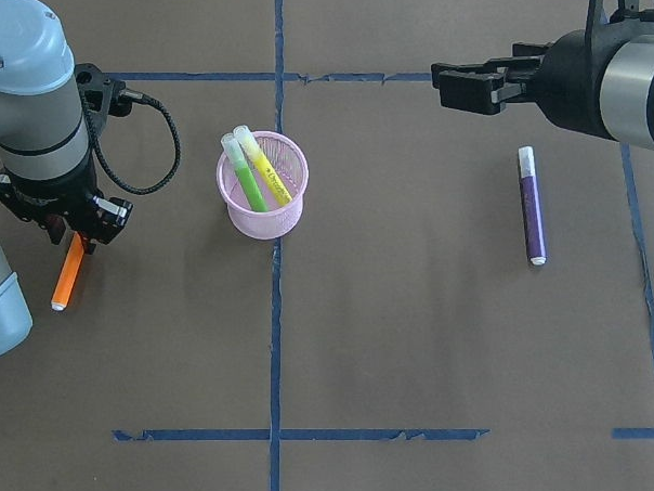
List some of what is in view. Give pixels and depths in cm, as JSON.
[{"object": "purple highlighter pen", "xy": [533, 211], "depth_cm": 83.4}]
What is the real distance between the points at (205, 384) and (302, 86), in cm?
35.4
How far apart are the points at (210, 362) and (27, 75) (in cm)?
38.1
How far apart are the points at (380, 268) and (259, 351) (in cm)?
15.7
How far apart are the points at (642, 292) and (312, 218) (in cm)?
36.4
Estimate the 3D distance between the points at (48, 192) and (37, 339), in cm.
21.1
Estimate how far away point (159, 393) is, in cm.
76.7
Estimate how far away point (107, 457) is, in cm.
74.9
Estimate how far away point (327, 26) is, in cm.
92.6
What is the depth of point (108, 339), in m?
0.790
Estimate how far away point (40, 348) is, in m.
0.786
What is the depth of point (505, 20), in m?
0.930
